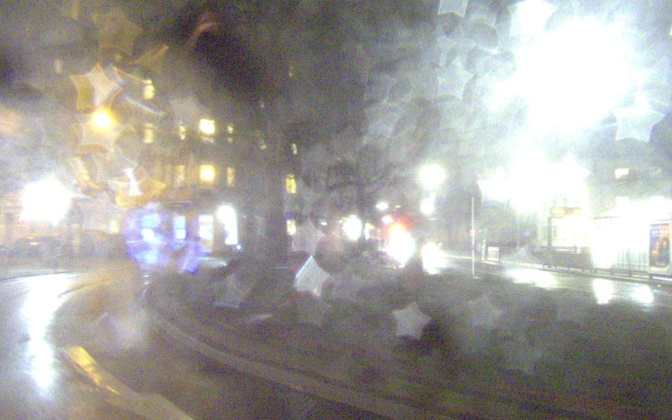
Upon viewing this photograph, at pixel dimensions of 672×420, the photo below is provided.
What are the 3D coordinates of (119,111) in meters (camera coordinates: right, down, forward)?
(-18.49, -8.14, 45.09)

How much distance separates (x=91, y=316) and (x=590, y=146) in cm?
5789

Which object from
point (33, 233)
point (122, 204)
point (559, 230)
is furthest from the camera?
point (559, 230)

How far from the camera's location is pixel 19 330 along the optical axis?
858cm

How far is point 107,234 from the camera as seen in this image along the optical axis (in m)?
45.0

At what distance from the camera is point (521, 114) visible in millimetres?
7693

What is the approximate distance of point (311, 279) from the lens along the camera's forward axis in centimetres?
1233

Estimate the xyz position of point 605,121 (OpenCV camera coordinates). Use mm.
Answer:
(30828, -9800, 59303)

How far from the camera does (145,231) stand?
44.1m

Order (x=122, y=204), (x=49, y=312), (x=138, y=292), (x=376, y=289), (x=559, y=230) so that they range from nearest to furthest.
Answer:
(x=376, y=289) → (x=49, y=312) → (x=138, y=292) → (x=122, y=204) → (x=559, y=230)

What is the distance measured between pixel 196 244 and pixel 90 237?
10811 mm

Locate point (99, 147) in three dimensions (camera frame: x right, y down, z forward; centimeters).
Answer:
(-2041, -522, 4555)

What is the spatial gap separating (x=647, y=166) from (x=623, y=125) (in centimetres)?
670

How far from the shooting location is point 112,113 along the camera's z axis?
1788 inches

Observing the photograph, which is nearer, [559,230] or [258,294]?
[258,294]

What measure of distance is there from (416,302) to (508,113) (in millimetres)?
2900

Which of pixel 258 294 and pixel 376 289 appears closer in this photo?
pixel 258 294

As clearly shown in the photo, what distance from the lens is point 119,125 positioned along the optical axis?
1781 inches

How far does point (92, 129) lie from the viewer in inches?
1812

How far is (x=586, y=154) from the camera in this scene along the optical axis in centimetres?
5581

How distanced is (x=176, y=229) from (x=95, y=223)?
25.9ft

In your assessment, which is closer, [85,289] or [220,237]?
[85,289]

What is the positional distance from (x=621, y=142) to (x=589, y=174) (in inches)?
207
